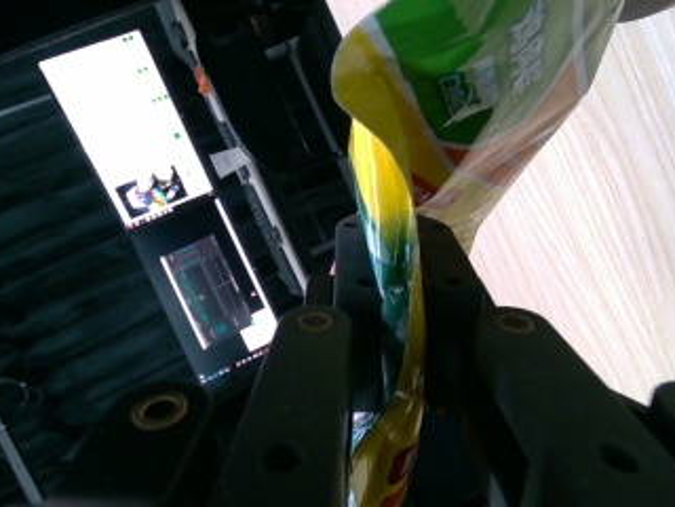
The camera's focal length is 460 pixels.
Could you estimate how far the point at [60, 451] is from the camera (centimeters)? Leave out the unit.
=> 227.7
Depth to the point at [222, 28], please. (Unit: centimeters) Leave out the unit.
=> 132.9
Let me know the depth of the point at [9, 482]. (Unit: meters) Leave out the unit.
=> 2.225
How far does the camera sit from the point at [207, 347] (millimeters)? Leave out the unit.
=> 1915
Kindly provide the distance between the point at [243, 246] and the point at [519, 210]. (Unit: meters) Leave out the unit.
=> 1.613
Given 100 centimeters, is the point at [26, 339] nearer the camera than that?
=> No.
